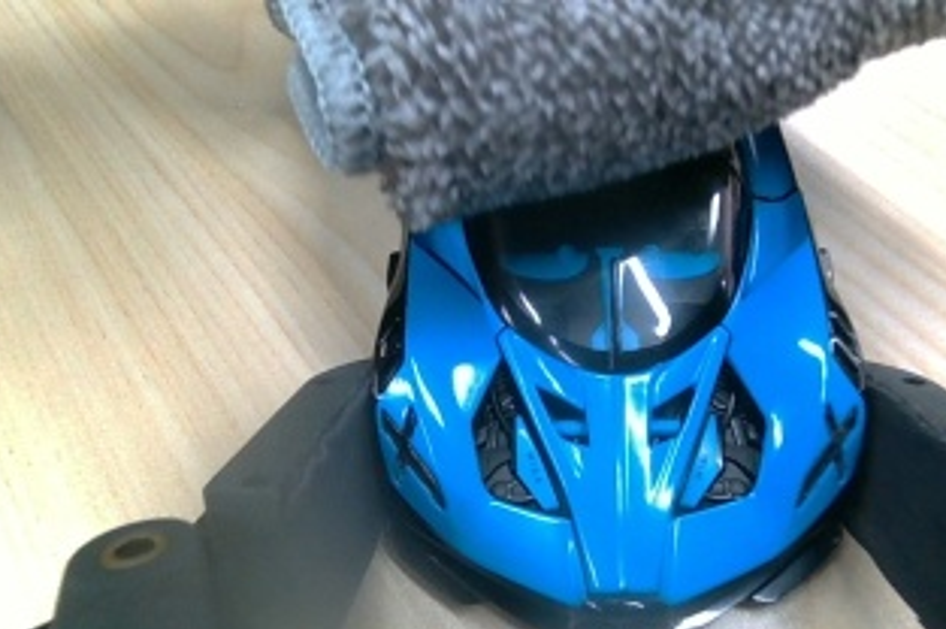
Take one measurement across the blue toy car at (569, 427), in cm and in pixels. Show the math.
True span ≈ 5.9 cm
Endpoints: (392, 479), (857, 344)
Span in the image = √((857 - 392)² + (479 - 344)²) = 484 px
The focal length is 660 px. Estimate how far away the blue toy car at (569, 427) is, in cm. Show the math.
Depth = focal length · true span / span in the image = 660 · 5.9 / 484 = 8.0 cm
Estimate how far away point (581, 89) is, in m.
0.071
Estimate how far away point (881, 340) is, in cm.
11.9
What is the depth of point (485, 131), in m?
0.070
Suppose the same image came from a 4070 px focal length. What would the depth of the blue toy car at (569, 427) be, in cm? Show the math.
Depth = focal length · true span / span in the image = 4070 · 5.9 / 484 = 49.6 cm
